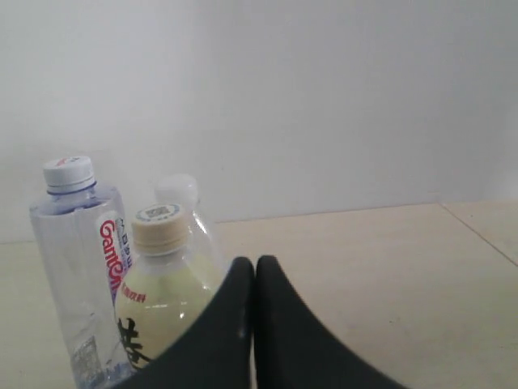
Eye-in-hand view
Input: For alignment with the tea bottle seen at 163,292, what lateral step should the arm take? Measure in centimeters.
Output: left by 5.0 cm
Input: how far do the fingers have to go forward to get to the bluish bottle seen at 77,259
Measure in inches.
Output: 5.6 in
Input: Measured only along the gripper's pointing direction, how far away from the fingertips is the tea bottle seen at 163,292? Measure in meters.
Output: 0.079 m
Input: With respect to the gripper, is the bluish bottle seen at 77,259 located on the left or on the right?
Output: left
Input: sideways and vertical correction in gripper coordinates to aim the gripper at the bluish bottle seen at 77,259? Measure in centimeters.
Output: left by 12.4 cm and down by 7.9 cm
